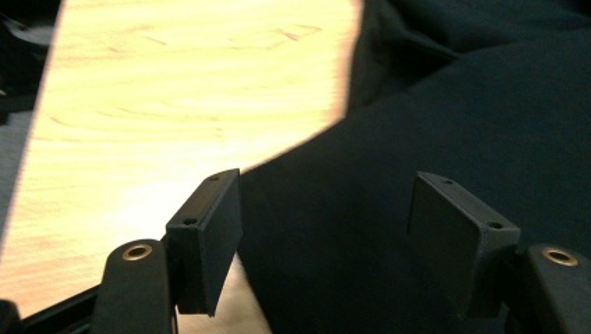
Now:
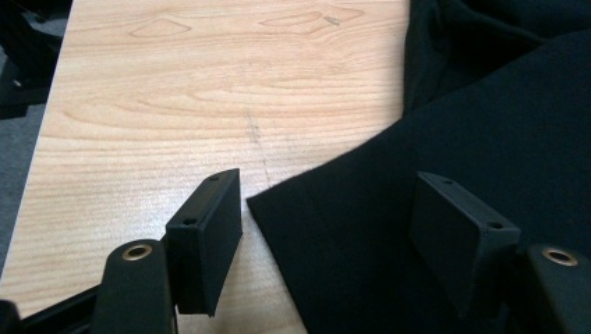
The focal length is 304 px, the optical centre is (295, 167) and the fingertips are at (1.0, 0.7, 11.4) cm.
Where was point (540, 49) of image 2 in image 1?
[454, 62]
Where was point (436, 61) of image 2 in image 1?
[376, 72]
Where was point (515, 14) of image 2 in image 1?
[443, 32]
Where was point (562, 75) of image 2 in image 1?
[473, 83]
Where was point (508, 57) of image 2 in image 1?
[434, 68]
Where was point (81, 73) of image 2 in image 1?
[67, 83]
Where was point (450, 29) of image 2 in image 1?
[387, 45]
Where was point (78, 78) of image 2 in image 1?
[64, 88]
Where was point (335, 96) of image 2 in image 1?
[291, 102]
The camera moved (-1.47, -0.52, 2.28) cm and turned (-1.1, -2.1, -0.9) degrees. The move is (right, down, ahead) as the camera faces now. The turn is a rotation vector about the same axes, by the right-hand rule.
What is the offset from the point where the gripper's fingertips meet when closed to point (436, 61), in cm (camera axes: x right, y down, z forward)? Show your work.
Match in image 1: (376, 72)
Lens distortion: small
Corrected for the turn = (376, 72) rotated by (1.1, 2.1, 0.9) degrees = (390, 66)
Shift in x = 390 - 436 = -46 px
Pixels from centre = 390 - 295 = 95 px
Depth = (focal length * move right - pixels from centre * move ahead) / shift = (304 * (-1.47) - 95 * 2.28) / (-46) = (-446.88 - 216.6) / (-46) = -663.48 / (-46) = 14.4 cm
Right of the camera = (x - centre x) * depth / focal length = (436 - 295) * 14.4 / 304 = 6.7 cm
Down from the camera = (y - centre y) * depth / focal length = (61 - 167) * 14.4 / 304 = -5.0 cm
Offset = (right, down, depth) - fingertips = (6.7, -5.0, 14.4) - (1.0, 0.7, 11.4) = (5.7, -5.7, 3.0) cm
Between the fingers? no
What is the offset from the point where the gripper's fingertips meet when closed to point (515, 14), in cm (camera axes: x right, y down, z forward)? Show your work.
Match in image 1: (443, 32)
Lens distortion: small
Corrected for the turn = (443, 32) rotated by (1.1, 2.1, 0.9) degrees = (461, 25)
Shift in x = 461 - 515 = -54 px
Pixels from centre = 461 - 295 = 166 px
Depth = (focal length * move right - pixels from centre * move ahead) / shift = (304 * (-1.47) - 166 * 2.28) / (-54) = (-446.88 - 378.48) / (-54) = -825.36 / (-54) = 15.3 cm
Right of the camera ~ 11.2 cm
Down from the camera ~ -7.8 cm
Offset = (right, down, depth) - fingertips = (11.2, -7.8, 15.3) - (1.0, 0.7, 11.4) = (10.2, -8.5, 3.9) cm
Between the fingers? no
